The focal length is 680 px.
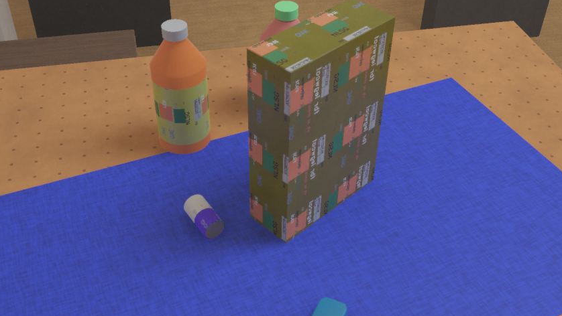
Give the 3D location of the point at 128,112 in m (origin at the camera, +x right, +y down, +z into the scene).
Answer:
(-0.211, -0.063, 0.937)

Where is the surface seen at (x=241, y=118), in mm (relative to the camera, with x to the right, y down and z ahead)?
(-55, -55, 931)

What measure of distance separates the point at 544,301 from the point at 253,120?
13.87 inches

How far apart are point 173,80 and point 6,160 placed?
246mm

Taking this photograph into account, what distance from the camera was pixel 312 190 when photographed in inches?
28.98

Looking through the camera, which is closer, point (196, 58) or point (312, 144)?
point (312, 144)

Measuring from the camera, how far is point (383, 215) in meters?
0.788

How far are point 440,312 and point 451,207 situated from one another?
157 millimetres

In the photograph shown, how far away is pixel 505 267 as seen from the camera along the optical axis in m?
0.728

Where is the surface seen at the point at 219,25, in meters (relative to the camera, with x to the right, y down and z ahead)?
(-0.255, -0.553, 2.808)

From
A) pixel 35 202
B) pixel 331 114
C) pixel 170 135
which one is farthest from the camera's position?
pixel 170 135

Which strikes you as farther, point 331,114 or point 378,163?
point 378,163

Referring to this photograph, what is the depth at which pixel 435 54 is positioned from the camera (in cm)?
106.8

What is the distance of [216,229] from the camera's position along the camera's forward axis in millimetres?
748

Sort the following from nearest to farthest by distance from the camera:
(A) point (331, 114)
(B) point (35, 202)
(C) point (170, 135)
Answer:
(A) point (331, 114) → (B) point (35, 202) → (C) point (170, 135)

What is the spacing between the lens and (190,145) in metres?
0.861

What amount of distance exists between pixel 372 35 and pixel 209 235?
279 millimetres

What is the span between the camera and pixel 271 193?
72.4cm

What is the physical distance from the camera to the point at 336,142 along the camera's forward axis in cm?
72.5

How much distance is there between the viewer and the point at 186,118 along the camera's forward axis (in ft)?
2.733

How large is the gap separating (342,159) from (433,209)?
0.133m

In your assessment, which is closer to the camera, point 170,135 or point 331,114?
point 331,114

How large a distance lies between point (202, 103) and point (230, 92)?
14.7 cm
